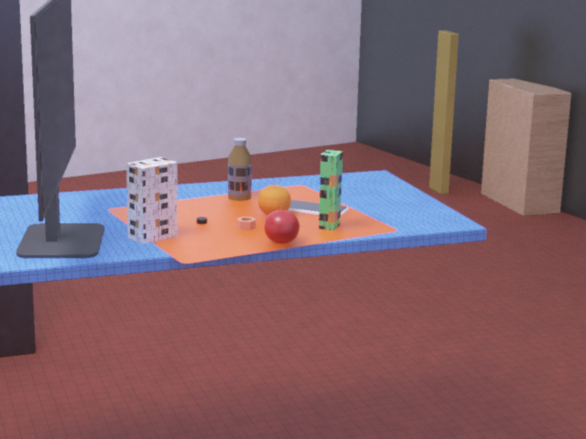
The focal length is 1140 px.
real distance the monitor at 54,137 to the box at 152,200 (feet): 0.9
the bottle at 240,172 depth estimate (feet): 9.1
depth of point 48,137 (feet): 7.2
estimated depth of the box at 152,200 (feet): 8.0
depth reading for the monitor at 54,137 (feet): 7.5
